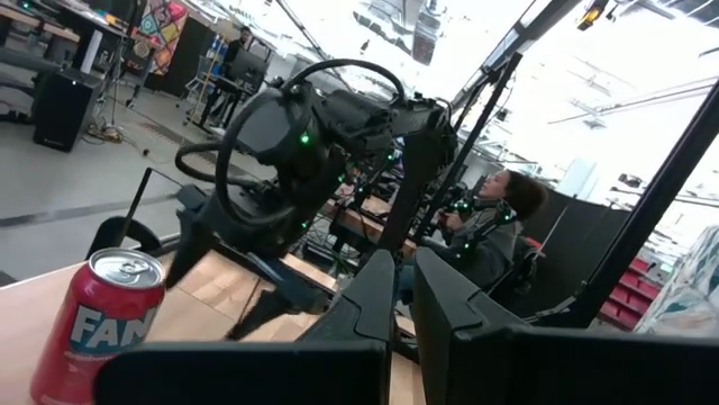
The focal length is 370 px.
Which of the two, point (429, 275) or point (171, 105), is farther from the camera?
point (171, 105)

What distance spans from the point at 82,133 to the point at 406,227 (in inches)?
152.36

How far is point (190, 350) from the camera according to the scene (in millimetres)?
35

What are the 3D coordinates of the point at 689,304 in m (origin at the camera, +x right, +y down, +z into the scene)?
(1.903, 0.574, 2.091)

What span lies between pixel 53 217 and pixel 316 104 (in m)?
2.61

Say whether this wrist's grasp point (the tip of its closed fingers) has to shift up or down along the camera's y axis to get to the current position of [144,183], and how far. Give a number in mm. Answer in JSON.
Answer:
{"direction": "up", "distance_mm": 49}

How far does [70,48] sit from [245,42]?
7.393ft

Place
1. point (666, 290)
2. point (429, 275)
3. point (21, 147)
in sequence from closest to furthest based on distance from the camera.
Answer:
point (429, 275) < point (666, 290) < point (21, 147)

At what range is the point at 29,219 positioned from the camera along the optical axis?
80.67 inches

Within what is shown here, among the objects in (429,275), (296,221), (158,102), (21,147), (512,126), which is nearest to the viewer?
(429,275)

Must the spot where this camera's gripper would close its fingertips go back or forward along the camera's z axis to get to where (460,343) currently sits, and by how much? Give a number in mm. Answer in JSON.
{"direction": "back", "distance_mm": 50}

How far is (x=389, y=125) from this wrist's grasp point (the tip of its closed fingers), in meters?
0.30

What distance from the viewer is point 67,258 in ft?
6.29

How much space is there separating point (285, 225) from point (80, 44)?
440.2 cm

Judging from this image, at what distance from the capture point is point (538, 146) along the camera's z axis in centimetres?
485.5

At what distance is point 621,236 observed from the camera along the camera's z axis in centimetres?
66.3

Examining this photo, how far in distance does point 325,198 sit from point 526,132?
5.14 m

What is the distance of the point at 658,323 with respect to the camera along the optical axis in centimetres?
224.8

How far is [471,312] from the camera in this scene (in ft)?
0.22

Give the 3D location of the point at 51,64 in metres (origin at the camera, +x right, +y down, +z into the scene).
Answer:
(-2.728, -1.234, 3.160)

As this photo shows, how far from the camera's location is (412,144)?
22.10 inches

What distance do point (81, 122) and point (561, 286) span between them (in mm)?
4630

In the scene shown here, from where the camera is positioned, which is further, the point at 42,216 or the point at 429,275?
the point at 42,216

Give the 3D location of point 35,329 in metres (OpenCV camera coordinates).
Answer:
(-0.310, 0.117, 0.342)

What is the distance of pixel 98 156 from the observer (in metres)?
3.35

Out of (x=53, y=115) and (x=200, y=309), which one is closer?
(x=200, y=309)

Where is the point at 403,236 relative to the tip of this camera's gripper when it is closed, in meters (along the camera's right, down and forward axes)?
(0.068, 0.039, 0.566)
